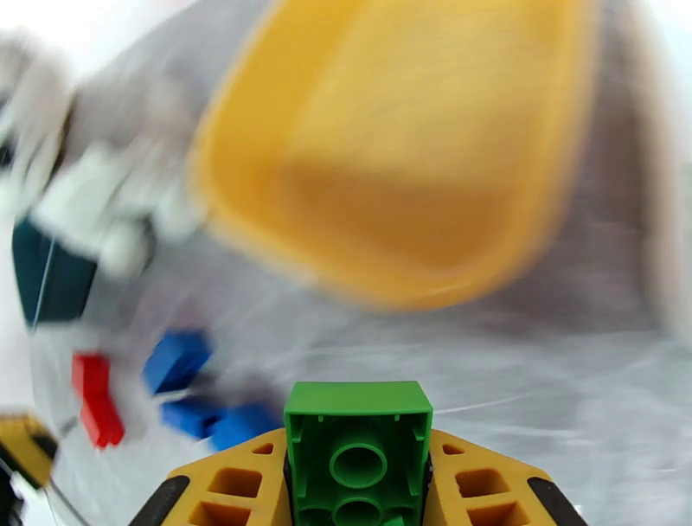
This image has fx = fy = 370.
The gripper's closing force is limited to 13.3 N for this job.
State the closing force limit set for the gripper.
The gripper's closing force is limited to 13.3 N.
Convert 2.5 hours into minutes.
2.5 hours is 150 minutes.
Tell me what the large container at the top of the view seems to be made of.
It seems to be made of plastic.
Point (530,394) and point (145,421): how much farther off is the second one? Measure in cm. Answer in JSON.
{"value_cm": 9.6}
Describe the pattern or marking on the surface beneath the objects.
The surface is grey with mottled, lighter streaks.
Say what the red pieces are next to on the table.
The red pieces are next to some blue blocks.
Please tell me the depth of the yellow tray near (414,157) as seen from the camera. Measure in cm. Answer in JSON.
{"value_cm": 18.6}
